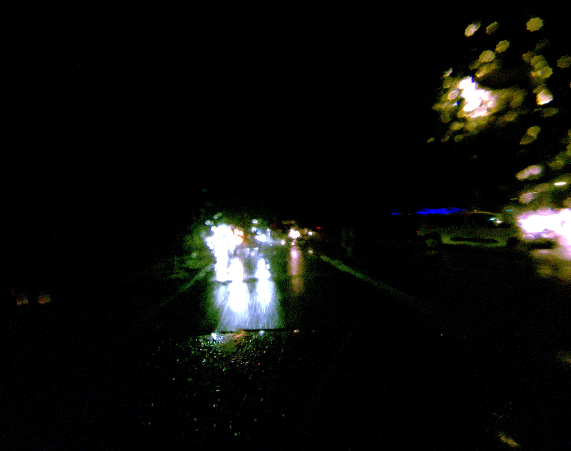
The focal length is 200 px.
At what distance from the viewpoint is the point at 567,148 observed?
6.81 ft

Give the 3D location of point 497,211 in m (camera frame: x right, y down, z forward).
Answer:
(23.70, -1.79, 22.50)

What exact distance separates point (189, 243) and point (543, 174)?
35.8 metres

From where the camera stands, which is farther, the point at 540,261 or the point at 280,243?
the point at 280,243

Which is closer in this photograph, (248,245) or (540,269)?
(540,269)

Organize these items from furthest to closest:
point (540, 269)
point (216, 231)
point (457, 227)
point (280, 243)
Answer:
1. point (216, 231)
2. point (280, 243)
3. point (457, 227)
4. point (540, 269)

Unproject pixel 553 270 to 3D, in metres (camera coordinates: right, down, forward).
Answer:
(8.14, 1.31, 6.13)

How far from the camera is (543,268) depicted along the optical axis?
20.6 feet

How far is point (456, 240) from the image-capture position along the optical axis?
9.56 metres

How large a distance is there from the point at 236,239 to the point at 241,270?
4.38 metres

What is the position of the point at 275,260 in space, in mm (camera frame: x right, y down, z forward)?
(-542, 1558, 9464)

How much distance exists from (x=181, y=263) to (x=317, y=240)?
12346 millimetres

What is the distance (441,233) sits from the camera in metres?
10.0

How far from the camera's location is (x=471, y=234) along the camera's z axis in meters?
9.10

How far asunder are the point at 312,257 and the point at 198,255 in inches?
249

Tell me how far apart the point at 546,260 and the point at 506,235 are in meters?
1.39

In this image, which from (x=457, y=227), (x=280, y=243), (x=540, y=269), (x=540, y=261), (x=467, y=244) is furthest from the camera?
(x=280, y=243)

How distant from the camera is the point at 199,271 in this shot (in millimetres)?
7226

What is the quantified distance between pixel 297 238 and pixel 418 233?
8090mm

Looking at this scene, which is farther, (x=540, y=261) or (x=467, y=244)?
(x=467, y=244)

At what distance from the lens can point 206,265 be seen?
8.39 meters

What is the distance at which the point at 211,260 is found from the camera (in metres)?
9.58

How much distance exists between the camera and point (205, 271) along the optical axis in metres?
7.36
